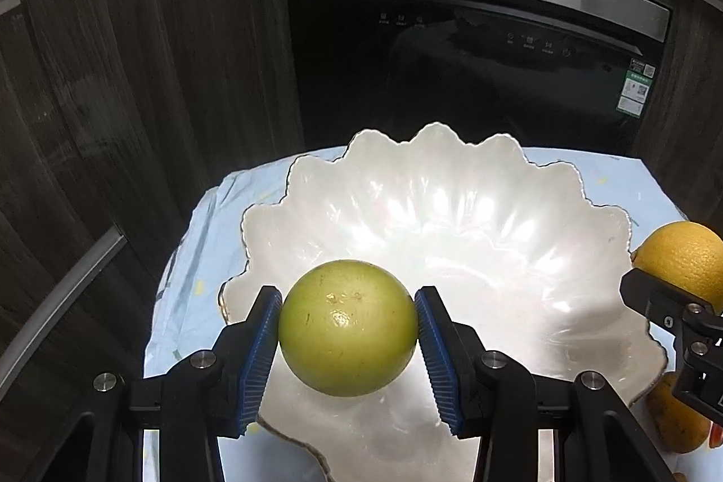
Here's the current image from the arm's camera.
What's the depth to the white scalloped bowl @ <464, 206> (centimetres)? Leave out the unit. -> 28.2
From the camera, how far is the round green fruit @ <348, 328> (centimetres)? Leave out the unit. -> 9.2
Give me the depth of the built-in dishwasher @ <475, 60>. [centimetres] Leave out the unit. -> 44.2
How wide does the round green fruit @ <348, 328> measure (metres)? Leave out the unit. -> 0.043
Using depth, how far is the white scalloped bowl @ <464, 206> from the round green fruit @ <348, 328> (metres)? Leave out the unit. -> 0.218
